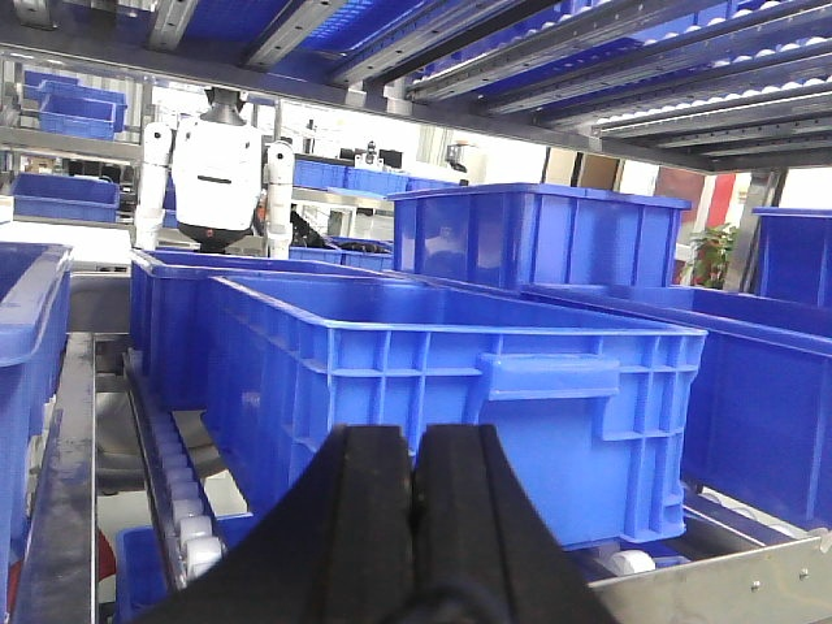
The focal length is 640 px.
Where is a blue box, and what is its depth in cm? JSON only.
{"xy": [520, 391], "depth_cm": 41.0}
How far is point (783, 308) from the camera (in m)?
0.921
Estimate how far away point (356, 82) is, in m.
1.179
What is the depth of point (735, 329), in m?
0.617
